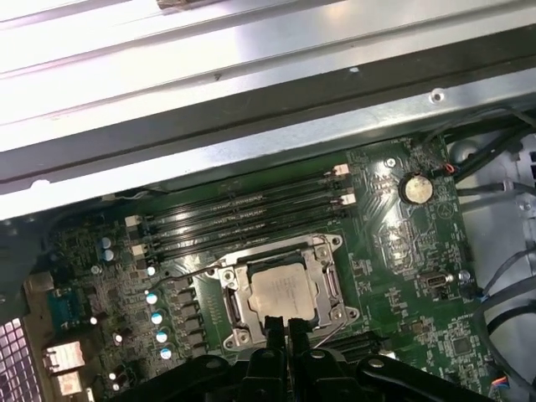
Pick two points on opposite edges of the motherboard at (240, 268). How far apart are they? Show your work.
Physical span: about 30.3 cm
Edges: (50, 272), (471, 265)
Span in pixels = sqrt((471 - 50)^2 + (272 - 265)^2) = 421 px
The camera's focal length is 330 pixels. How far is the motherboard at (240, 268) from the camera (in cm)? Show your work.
Distance from the camera = focal length * physical span / span in pixels = 330 * 30.3 / 421 = 23.8 cm
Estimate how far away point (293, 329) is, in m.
0.139
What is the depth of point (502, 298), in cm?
20.9
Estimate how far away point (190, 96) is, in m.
0.271
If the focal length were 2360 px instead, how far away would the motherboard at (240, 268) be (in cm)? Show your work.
Distance from the camera = focal length * physical span / span in pixels = 2360 * 30.3 / 421 = 169.9 cm
